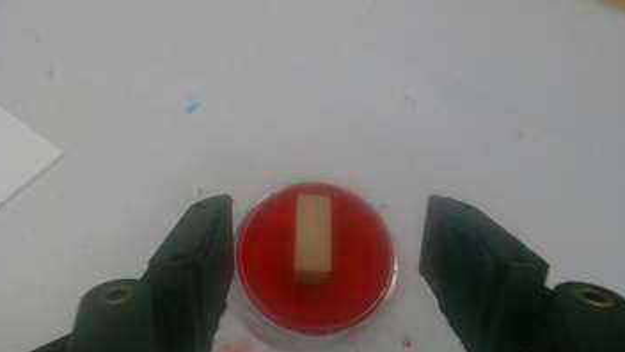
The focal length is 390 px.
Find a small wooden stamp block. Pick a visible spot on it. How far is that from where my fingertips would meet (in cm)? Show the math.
Where the fingertips would meet: at (328, 235), depth: about 11.2 cm
Small wooden stamp block: at (313, 233), depth: about 16.5 cm
Forward = object depth - fingertip depth = 16.5 - 11.2 = 5.3 cm
Right of the fingertips: about -0.2 cm
Down from the fingertips: about 0.2 cm
Distance = sqrt(forward^2 + right^2 + down^2) = sqrt(5.3^2 + (-0.2)^2 + 0.2^2) = 5.3 cm
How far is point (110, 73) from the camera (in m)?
0.245
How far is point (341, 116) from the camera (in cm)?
24.1
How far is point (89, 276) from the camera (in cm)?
18.8
